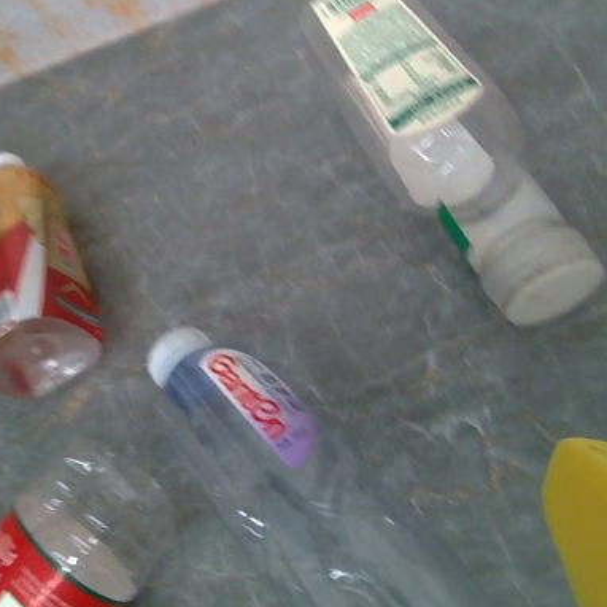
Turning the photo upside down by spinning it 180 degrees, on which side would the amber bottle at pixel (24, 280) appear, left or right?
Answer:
right
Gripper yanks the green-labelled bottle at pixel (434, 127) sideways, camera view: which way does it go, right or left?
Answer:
left
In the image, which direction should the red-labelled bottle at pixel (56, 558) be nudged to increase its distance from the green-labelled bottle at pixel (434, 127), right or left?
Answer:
left
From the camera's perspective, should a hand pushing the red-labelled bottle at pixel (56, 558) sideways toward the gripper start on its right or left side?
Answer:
left
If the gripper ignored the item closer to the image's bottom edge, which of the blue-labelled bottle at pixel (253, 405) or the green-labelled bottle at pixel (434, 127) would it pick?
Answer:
the green-labelled bottle
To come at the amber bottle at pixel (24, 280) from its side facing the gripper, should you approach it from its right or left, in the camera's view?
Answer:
right
